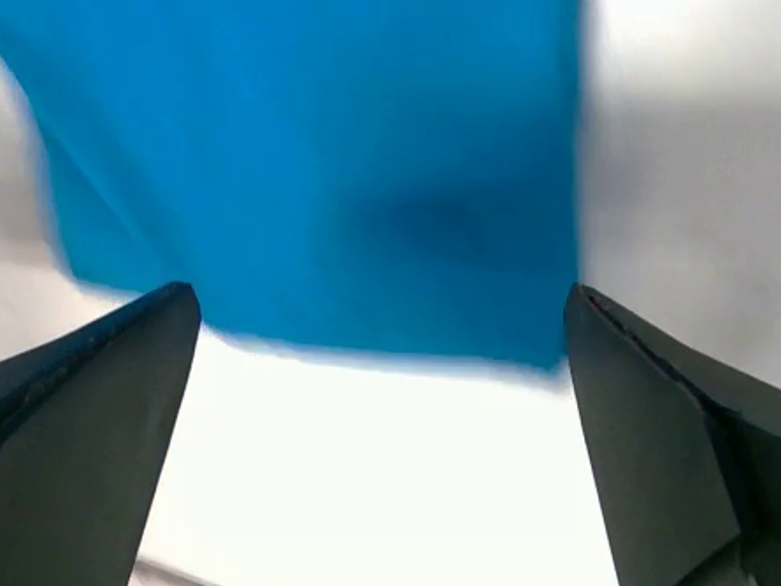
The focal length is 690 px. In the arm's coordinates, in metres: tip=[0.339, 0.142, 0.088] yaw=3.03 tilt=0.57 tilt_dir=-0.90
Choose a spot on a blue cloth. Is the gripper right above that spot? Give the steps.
Blue cloth: at (281, 14)
Spot straight below the gripper: (479, 187)
Gap right in the image ≈ -0.062 m
Gap up in the image ≈ 0.044 m
Image right, in the arm's axes = (cos(yaw), sin(yaw)) = (cos(3.03), sin(3.03)) = (-0.994, 0.111)
Image up, in the arm's axes = (-sin(yaw), cos(yaw)) = (-0.111, -0.994)
Move = gap right × image right + gap up × image up = -0.062 × (-0.994, 0.111) + 0.044 × (-0.111, -0.994) = (0.057, -0.051) m
Target = tip + move = (0.339, 0.142) + (0.057, -0.051) = (0.396, 0.091) m
Distance to move = √(0.057² + (-0.051)²) = 0.076 m
Lined up (within 0.02 m)? 0.076 ≥ 0.02, so no
